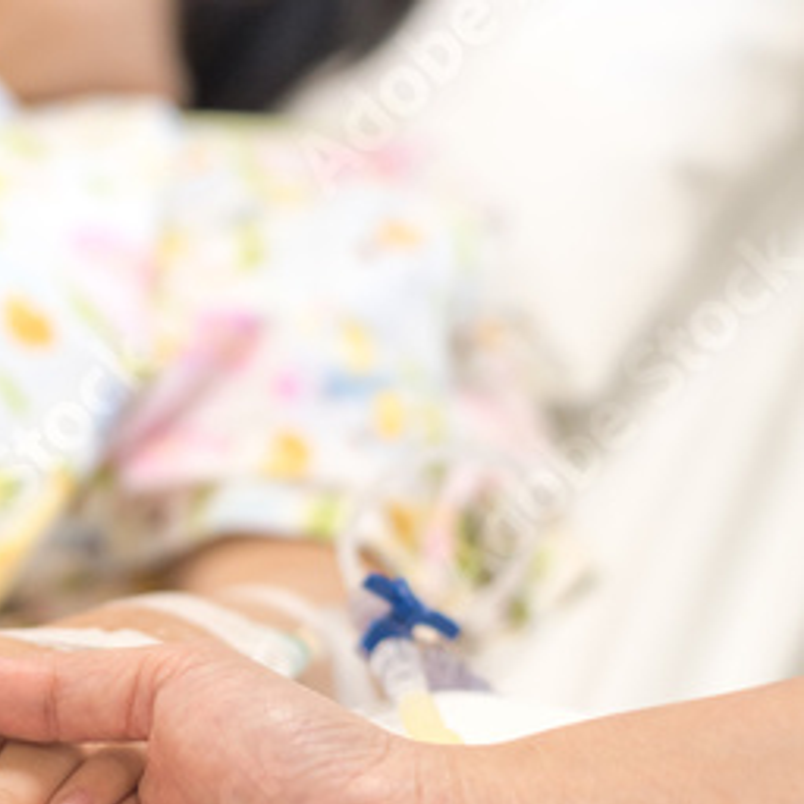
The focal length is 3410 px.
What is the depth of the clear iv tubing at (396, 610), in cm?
94.6
